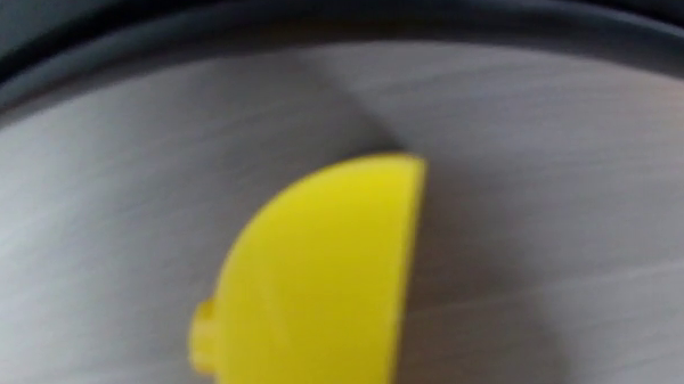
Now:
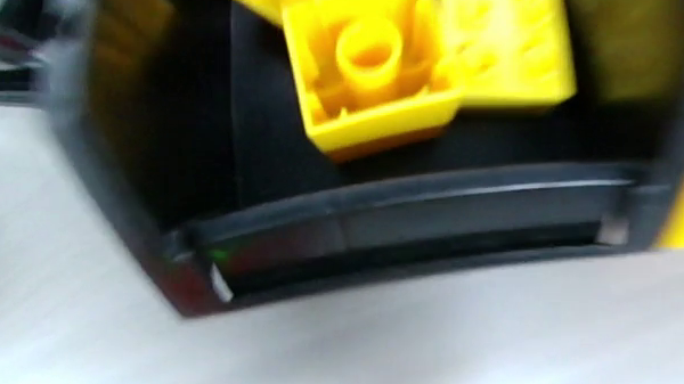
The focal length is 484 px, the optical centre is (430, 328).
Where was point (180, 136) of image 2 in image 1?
out of view
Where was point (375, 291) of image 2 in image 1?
[259, 96]
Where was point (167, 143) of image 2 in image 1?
out of view
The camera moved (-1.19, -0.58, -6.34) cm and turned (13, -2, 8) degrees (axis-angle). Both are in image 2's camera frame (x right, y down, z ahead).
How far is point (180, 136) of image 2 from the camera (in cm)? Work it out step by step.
In image 1: out of view, so can't triangulate
Depth by eye ≈ 8.9 cm
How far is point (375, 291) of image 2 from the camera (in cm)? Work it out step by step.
In image 1: (259, 96)
Lens distortion: too large to triangulate
Depth by eye ≈ 13.3 cm
